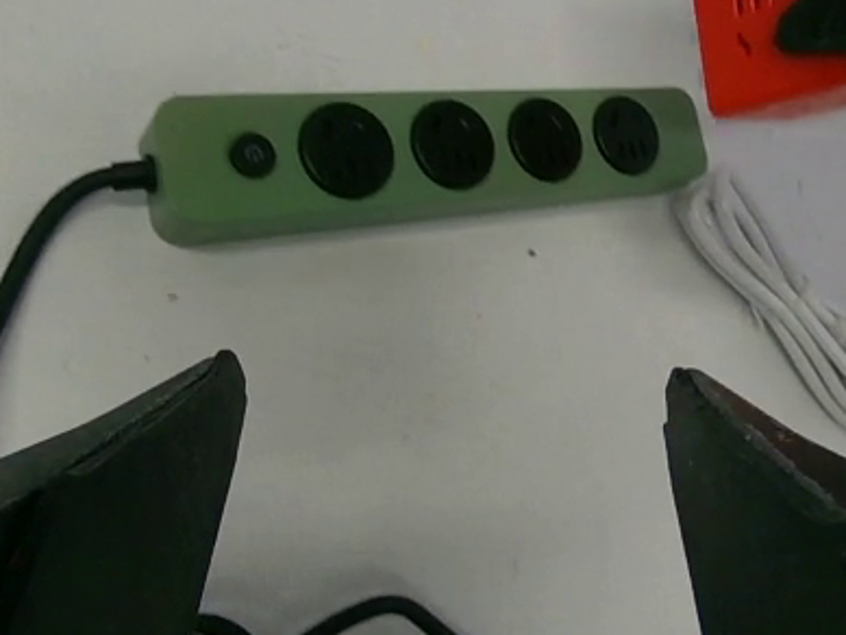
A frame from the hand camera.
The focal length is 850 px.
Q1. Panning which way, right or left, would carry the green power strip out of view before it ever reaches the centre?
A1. right

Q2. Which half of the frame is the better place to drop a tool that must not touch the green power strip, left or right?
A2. right

